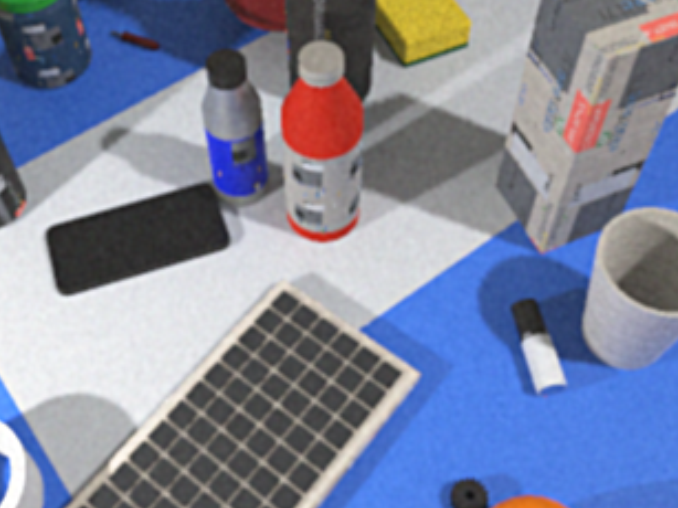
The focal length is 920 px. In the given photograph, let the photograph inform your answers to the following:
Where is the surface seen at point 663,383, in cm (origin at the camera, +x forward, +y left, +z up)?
(68.7, -23.5, -9.3)

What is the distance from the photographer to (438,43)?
84.3 centimetres

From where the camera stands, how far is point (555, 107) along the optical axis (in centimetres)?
63.9

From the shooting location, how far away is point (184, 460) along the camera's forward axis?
0.634 meters

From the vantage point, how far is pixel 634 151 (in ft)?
2.197

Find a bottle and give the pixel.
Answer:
(321,146)

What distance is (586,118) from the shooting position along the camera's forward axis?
606 millimetres

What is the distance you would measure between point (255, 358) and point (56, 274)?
0.179 metres

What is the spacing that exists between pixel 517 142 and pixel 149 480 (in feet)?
1.205

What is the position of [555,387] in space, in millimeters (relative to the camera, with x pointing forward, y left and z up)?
(669, -153, -94)

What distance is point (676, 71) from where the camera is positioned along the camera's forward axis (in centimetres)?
60.4

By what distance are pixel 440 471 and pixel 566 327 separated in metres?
0.151

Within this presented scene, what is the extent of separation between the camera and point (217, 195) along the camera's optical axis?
773mm

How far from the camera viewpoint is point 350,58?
0.769 metres
